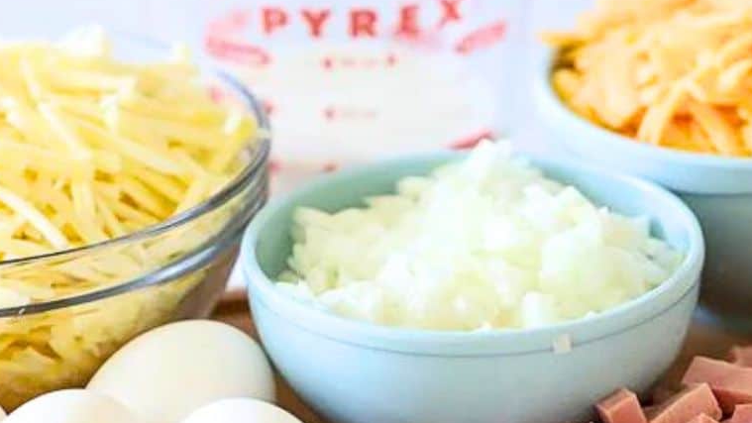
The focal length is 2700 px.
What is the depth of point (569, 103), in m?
0.779
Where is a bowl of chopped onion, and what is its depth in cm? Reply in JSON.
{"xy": [471, 296], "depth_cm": 68.2}
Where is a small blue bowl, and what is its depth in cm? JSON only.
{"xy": [467, 367], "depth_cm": 66.5}
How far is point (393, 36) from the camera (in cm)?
84.0
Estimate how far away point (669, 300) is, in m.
0.680
